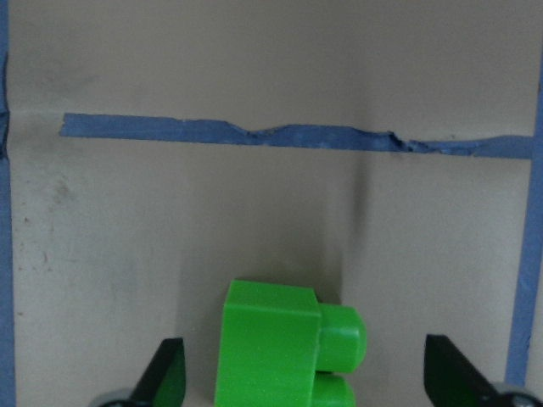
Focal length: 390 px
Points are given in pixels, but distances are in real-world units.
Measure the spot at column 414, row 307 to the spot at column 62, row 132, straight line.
17.6 centimeters.
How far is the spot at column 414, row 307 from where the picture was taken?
18.2 centimeters.
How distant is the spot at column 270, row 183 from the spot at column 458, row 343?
11.5 centimeters.
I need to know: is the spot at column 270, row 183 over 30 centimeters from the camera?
No.
